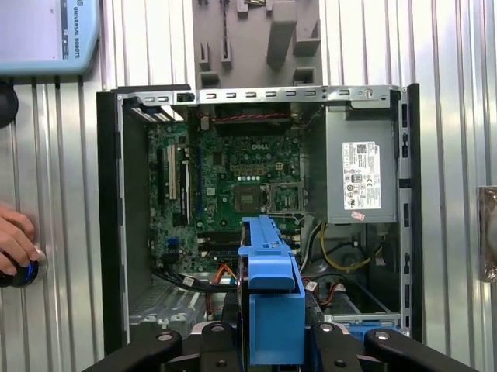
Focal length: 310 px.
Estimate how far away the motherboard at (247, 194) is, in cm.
49.2
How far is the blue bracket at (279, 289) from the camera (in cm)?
12.5
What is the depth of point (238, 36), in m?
0.51
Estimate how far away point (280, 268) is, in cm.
12.4
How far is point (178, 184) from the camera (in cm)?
49.4
